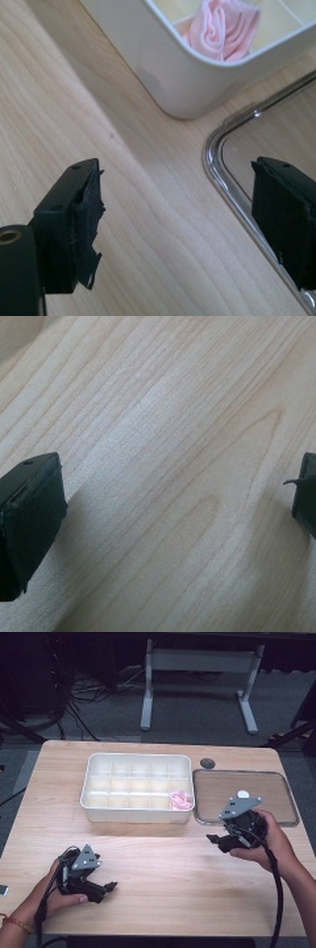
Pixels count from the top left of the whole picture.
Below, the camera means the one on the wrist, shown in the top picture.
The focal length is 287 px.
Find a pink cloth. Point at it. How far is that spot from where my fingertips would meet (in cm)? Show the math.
Where the fingertips would meet: pixel (176, 174), depth: about 11.2 cm
Pink cloth: pixel (224, 30), depth: about 19.6 cm
Forward = object depth - fingertip depth = 19.6 - 11.2 = 8.4 cm
Right of the fingertips: about 4.0 cm
Down from the fingertips: about -9.4 cm
Straight-line distance = sqrt(forward^2 + right^2 + down^2) = sqrt(8.4^2 + 4.0^2 + (-9.4)^2) = 13.2 cm
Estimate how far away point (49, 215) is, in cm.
7.0
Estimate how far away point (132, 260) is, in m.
0.18
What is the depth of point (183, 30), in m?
0.21
